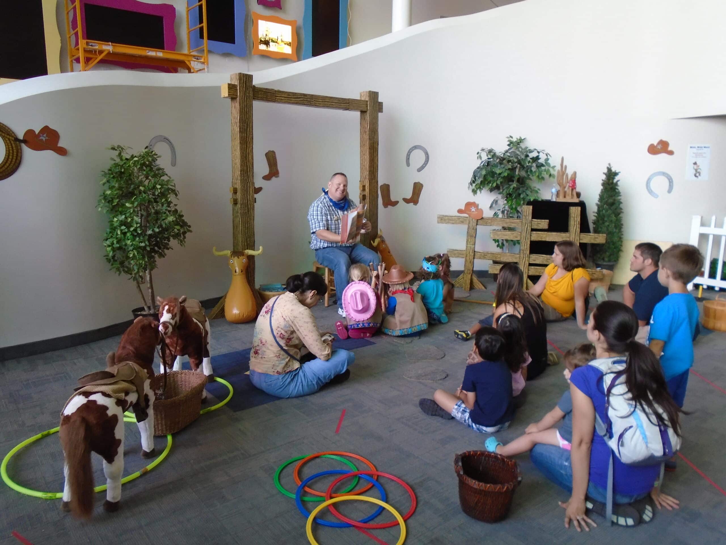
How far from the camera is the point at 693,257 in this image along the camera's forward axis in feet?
9.82

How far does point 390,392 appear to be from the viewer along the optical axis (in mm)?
3812

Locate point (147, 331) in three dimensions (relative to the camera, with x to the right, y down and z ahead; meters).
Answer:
(-1.20, 0.33, 2.98)

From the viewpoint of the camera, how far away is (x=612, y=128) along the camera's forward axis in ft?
23.3

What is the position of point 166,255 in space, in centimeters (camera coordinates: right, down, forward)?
(-204, -17, 559)

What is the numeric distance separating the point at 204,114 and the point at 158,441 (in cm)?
383

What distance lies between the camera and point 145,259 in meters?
4.77

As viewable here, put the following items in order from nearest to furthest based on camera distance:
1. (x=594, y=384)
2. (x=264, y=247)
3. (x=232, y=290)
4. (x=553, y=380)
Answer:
1. (x=594, y=384)
2. (x=553, y=380)
3. (x=232, y=290)
4. (x=264, y=247)

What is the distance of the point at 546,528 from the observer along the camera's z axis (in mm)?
2381

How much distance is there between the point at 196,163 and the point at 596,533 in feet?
16.4

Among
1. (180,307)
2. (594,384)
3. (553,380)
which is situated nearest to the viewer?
(594,384)

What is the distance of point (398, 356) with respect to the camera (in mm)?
4570

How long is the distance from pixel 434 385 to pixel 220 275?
3.21m

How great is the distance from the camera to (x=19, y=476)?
2764mm

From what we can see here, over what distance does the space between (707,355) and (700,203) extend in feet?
10.5

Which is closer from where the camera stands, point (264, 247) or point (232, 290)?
point (232, 290)

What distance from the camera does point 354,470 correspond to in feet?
9.19

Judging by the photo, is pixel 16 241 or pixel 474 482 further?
pixel 16 241

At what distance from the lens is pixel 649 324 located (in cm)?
423

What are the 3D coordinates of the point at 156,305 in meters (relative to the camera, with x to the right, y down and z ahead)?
(-2.00, 0.32, 5.22)

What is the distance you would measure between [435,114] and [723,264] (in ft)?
14.1

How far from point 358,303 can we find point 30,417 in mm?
2636

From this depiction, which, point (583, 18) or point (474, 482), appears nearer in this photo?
point (474, 482)
